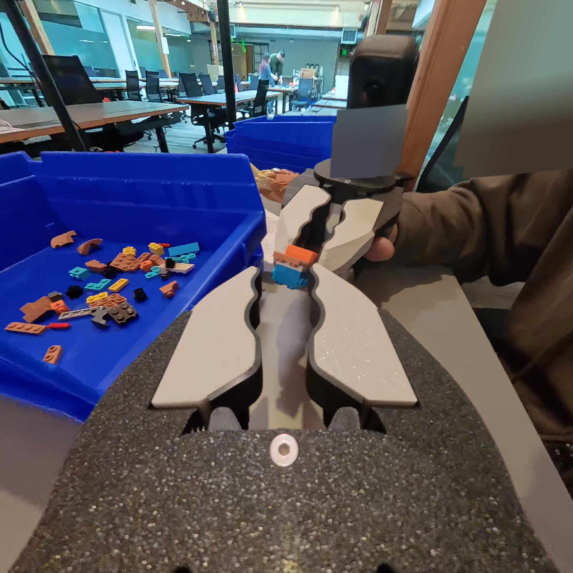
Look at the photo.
I need to know: is the spot at x=194, y=315 over 20cm from the camera? Return JSON. Answer: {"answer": false}
Depth reading at the spot at x=123, y=376 (centimetres)? Return JSON. Answer: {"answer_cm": 6.9}
For the spot at x=163, y=107 and the spot at x=363, y=81, which is farther from the camera? Return JSON. Answer: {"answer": "spot at x=163, y=107"}
Tell me if the spot at x=53, y=477 is nearer to the camera than 6.9cm. Return JSON. Answer: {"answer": false}
